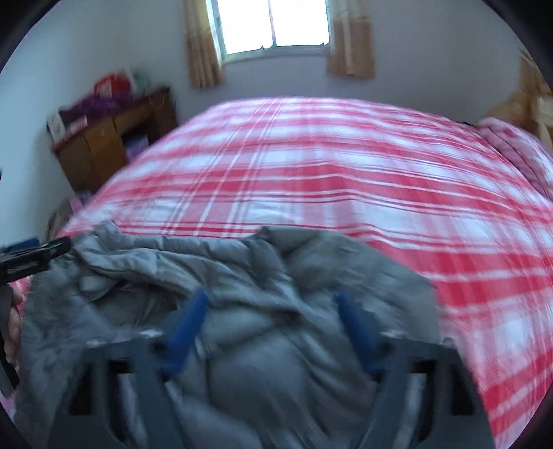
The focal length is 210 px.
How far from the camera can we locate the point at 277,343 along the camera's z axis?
5.49 inches

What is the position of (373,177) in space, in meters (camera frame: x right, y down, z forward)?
(0.165, -0.092, 0.302)

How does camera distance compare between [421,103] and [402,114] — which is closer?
[402,114]

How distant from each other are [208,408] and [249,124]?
2.147 feet

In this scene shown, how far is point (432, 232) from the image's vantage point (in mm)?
208

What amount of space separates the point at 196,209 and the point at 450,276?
336 mm

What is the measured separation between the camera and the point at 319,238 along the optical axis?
0.645 ft

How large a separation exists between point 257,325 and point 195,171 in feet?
1.09

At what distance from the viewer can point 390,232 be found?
0.22 metres

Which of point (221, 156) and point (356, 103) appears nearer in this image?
point (221, 156)

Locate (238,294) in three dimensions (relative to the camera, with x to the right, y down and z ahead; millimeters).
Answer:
(-26, 48, 168)

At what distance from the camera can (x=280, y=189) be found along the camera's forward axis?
0.988 feet

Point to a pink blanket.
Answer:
(511, 148)

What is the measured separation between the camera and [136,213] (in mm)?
312

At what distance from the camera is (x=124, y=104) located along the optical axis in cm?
106.3

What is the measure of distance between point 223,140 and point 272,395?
1.750 ft

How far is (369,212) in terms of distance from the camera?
244mm

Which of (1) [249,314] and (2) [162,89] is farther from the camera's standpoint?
(2) [162,89]
